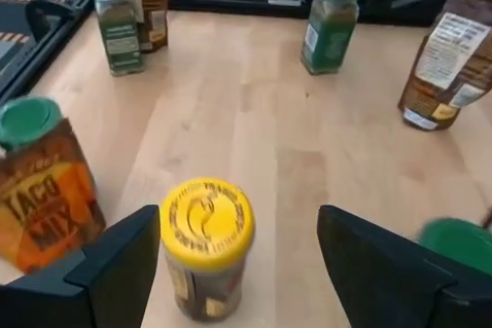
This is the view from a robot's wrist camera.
If the photo is flipped horizontally, on which side of the packet at pixel 478,40 would the green-lidded jar at pixel 30,115 appear: left or right? right
Which direction, left or right as seen in the image, should the packet at pixel 478,40 be nudged to get it closer to the green-lidded jar at pixel 30,115? left
If the yellow-lidded jar at pixel 208,221 and the packet at pixel 478,40 were lined up directly in front of the lens without changing how far each is from it, which would stay fully visible, the yellow-lidded jar at pixel 208,221 or the packet at pixel 478,40? the yellow-lidded jar
If the yellow-lidded jar at pixel 208,221 were put where the packet at pixel 478,40 is and the packet at pixel 478,40 where the yellow-lidded jar at pixel 208,221 is, would the packet at pixel 478,40 be moving away from the camera? no
